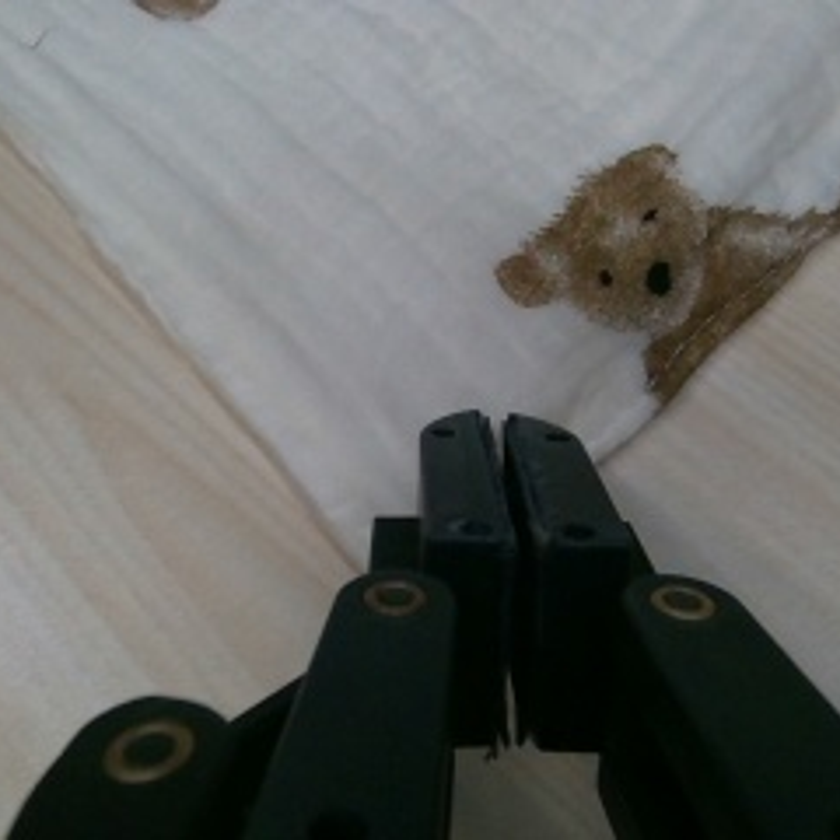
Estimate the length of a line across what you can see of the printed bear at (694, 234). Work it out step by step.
Physical size ≈ 3.6 cm
Endpoints: (621, 160), (761, 302)
Size in the image = √((761 − 621)² + (302 − 160)²) = 199 px
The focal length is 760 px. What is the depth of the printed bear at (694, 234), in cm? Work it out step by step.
Distance = focal length × physical size ÷ size in the image = 760 × 3.6 ÷ 199 = 13.7 cm
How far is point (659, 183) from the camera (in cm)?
13.6
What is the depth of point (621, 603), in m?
0.07
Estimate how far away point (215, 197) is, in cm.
13.9
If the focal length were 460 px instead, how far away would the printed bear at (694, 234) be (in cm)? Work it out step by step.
Distance = focal length × physical size ÷ size in the image = 460 × 3.6 ÷ 199 = 8.3 cm
